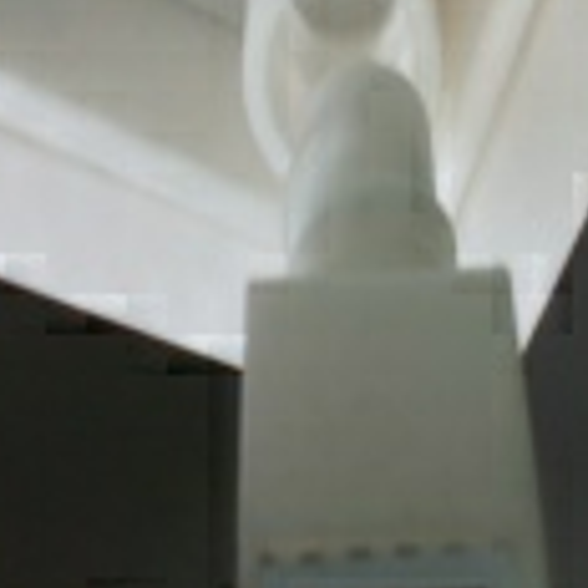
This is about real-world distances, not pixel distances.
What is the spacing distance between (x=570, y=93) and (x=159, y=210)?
0.074 meters

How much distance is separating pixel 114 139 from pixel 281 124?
30mm

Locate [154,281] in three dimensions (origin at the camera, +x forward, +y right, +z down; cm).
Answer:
(15.4, -2.7, -0.1)

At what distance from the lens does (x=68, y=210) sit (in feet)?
0.484

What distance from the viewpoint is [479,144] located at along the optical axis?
13.8 cm

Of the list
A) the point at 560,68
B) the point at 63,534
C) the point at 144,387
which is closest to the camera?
the point at 560,68

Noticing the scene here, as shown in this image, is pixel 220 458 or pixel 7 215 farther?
pixel 220 458

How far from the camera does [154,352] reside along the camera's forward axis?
20.3cm

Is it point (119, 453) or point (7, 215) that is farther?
point (119, 453)

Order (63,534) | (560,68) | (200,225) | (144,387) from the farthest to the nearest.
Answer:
1. (63,534)
2. (144,387)
3. (200,225)
4. (560,68)

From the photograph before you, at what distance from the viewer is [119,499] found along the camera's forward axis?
22.9 centimetres

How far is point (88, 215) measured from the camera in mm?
148

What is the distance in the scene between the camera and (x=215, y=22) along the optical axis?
157 millimetres

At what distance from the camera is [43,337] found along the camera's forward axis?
7.96 inches

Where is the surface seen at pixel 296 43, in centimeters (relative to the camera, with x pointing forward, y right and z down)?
(14.9, 0.0, -2.6)

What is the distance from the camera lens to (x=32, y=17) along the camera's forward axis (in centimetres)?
14.3

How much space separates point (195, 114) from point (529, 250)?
6.4cm

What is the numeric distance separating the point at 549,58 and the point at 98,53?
3.10 inches

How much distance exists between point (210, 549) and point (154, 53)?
0.111 m

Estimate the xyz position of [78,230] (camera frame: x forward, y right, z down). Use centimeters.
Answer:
(15.0, -4.0, -0.7)

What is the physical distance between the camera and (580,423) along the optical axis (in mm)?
210

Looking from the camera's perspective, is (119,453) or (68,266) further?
(119,453)

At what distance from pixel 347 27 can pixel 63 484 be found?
0.388 feet
